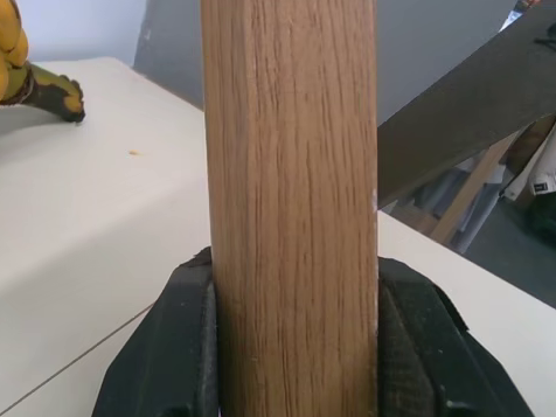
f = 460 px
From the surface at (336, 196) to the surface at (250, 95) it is 22 mm.
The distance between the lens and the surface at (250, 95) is 77 mm.
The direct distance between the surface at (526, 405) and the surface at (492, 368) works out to 7 mm.
